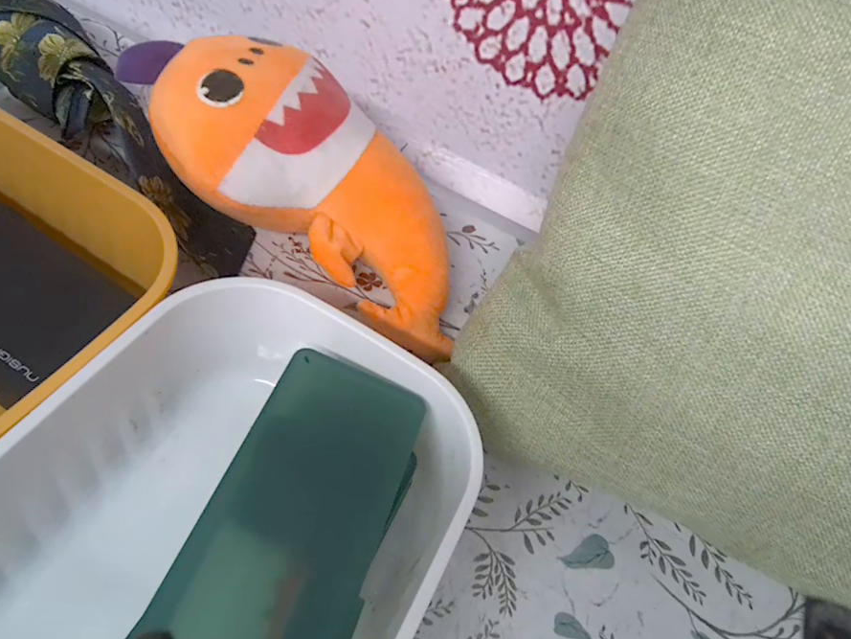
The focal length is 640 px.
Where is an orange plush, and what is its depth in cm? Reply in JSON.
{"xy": [267, 140], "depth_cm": 35.8}
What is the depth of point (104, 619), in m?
0.265
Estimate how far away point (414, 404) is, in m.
0.311
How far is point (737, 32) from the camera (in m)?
0.273
